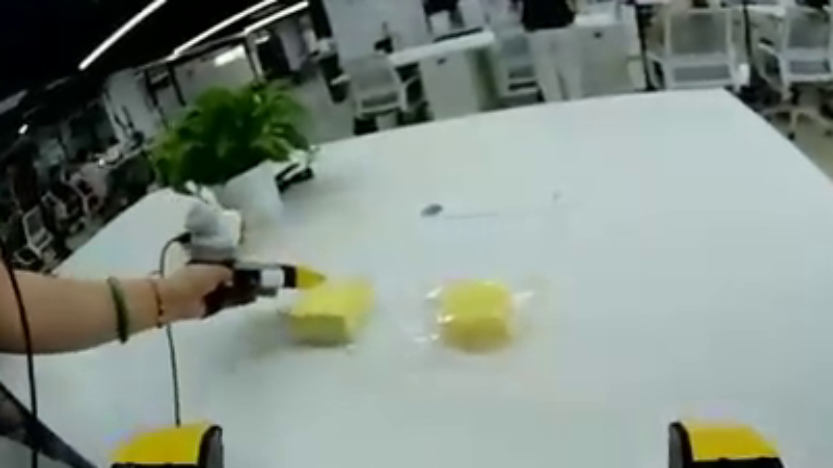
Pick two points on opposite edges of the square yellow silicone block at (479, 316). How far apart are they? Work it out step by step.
Real size ~ 7.6 cm
Edge pixels: (439, 316), (512, 316)
Apparent size = 512 - 439 = 73 px
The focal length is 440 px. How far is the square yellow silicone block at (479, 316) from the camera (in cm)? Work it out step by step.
Depth = focal length * real size / apparent size = 440 * 7.6 / 73 = 45.8 cm
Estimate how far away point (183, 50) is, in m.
4.967
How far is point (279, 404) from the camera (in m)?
0.445
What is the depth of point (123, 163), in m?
4.524
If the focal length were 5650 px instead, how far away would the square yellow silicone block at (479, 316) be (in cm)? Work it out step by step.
Depth = focal length * real size / apparent size = 5650 * 7.6 / 73 = 588.2 cm
